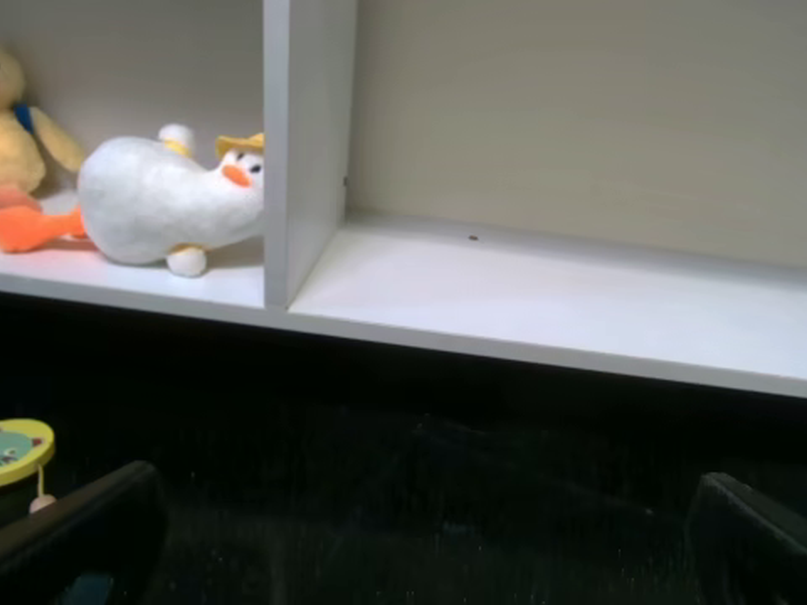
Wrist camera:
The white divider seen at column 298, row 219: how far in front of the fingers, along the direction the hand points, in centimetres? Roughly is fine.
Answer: Roughly 22 cm ahead of the tips.
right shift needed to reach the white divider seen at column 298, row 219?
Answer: No.
